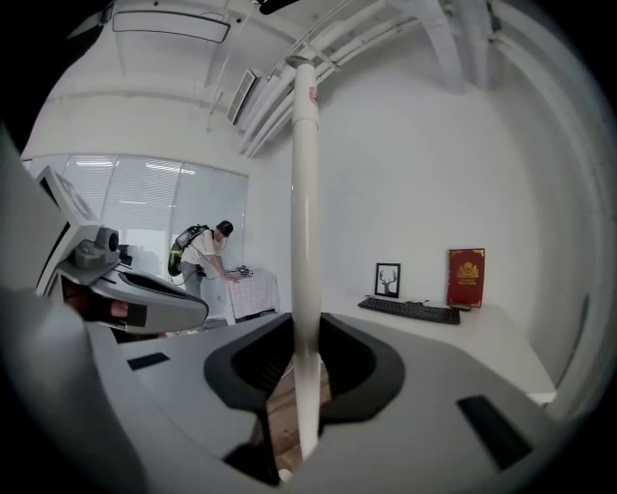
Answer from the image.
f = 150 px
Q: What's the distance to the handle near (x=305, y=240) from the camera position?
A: 94 mm
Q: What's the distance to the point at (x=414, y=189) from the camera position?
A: 696 mm
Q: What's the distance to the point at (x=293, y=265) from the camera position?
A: 95 mm
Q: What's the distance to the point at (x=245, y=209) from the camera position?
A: 2237 mm
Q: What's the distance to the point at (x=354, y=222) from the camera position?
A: 1008 mm
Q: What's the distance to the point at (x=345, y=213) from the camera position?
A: 1066 mm
